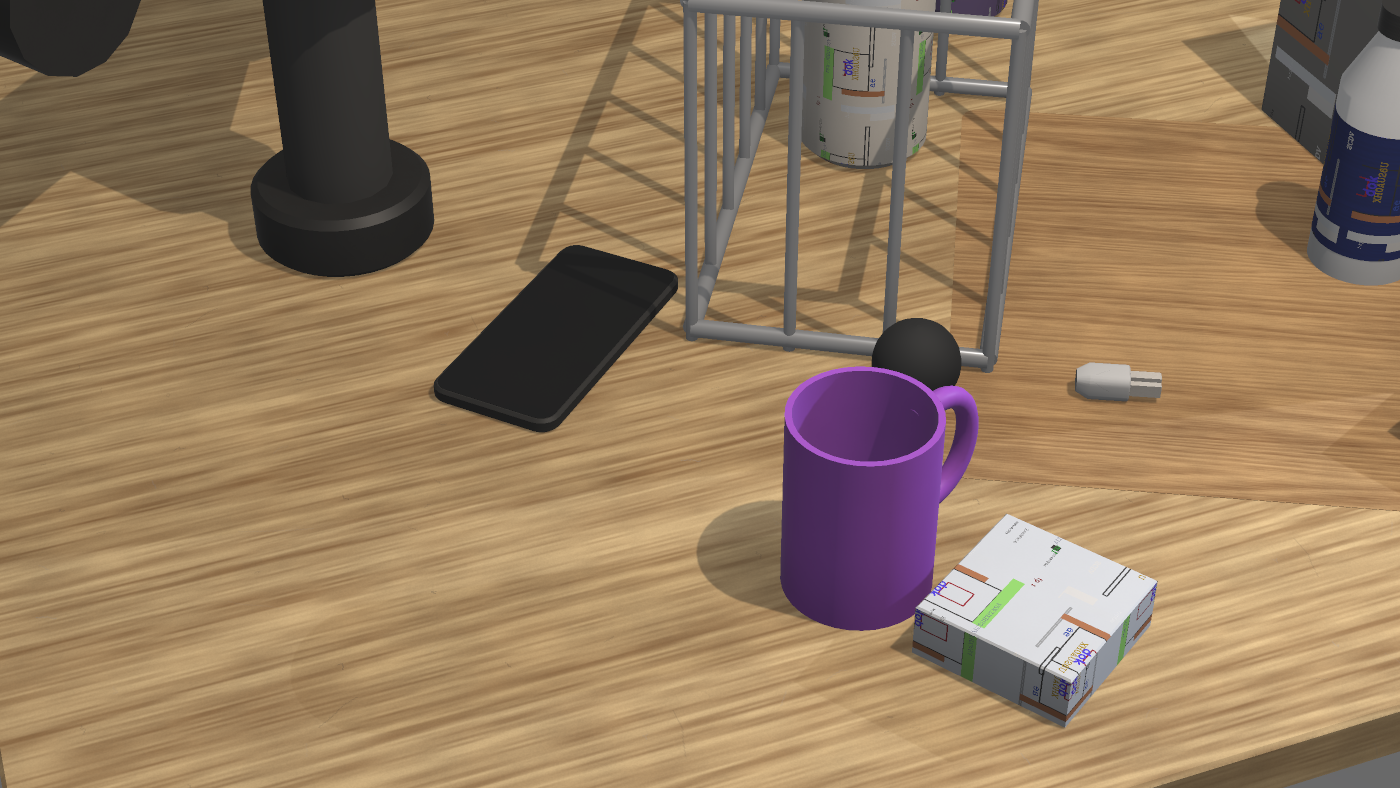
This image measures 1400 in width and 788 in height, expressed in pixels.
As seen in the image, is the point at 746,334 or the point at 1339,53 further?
the point at 1339,53

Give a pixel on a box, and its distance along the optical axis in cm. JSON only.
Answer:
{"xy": [1034, 618], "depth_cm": 90.6}

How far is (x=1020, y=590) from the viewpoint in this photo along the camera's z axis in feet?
3.018

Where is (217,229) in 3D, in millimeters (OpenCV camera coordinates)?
(-259, -88, 1186)

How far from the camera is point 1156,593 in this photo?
37.71 inches

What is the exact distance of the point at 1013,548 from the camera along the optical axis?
94.1 centimetres

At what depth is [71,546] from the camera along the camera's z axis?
0.984 meters

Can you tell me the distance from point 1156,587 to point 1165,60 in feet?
1.638

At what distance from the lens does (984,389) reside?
1.073 meters

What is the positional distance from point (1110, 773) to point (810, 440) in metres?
0.188

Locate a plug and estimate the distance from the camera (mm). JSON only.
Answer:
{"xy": [1116, 382], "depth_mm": 1056}

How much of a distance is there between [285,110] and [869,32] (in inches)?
12.16

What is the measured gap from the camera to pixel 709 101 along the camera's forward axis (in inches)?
42.52

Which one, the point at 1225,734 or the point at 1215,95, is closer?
the point at 1225,734

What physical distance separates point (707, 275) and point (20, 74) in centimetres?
46.9

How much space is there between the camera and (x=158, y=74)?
1.319 m

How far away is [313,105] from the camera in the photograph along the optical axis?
1106 millimetres

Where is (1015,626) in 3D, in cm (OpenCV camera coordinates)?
(12.9, 9.5, 90.3)
